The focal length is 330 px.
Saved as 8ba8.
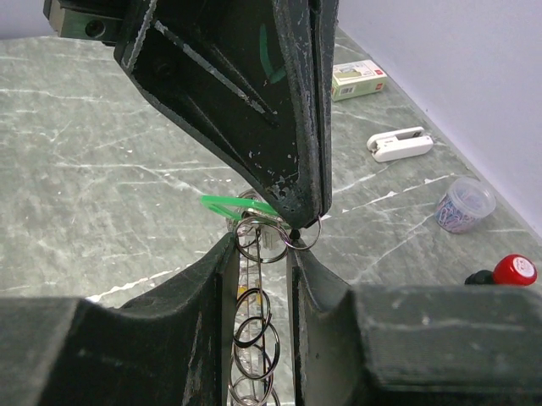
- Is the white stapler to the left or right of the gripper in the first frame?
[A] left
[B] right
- [B] right
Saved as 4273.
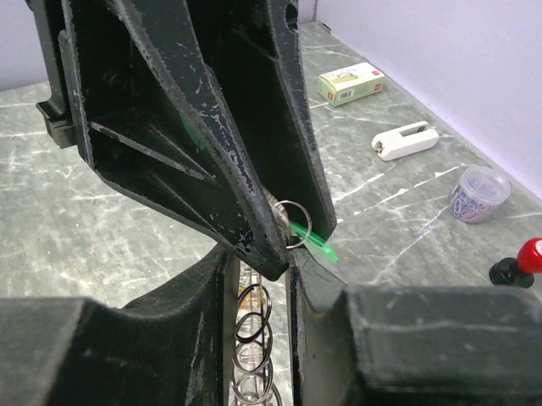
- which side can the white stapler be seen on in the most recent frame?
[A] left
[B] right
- [B] right
